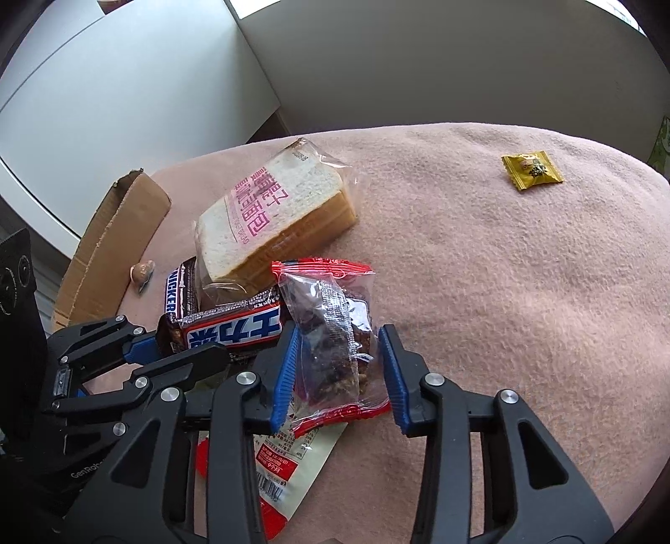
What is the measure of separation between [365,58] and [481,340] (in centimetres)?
60.6

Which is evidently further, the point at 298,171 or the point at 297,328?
the point at 298,171

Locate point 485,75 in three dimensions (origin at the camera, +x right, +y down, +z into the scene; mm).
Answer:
(310, -397, 360)

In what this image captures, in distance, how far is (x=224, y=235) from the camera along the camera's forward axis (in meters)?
0.146

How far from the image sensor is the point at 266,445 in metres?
0.099

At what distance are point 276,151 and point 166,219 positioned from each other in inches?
6.30

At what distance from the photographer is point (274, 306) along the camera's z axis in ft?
0.391

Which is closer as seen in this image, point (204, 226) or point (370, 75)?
point (204, 226)

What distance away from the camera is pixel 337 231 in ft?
0.508

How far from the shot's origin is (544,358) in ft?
0.278

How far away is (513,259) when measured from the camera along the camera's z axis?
11.4 cm

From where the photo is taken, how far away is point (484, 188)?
139mm

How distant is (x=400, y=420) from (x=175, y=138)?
578mm

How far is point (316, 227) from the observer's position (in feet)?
0.472

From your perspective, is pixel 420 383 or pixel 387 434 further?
pixel 387 434

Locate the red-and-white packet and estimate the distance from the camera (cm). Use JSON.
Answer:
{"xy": [289, 464], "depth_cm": 9.3}

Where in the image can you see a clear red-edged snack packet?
(331, 334)

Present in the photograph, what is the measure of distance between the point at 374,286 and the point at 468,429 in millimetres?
92

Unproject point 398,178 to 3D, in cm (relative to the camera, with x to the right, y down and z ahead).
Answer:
(4.2, -6.0, 16.7)
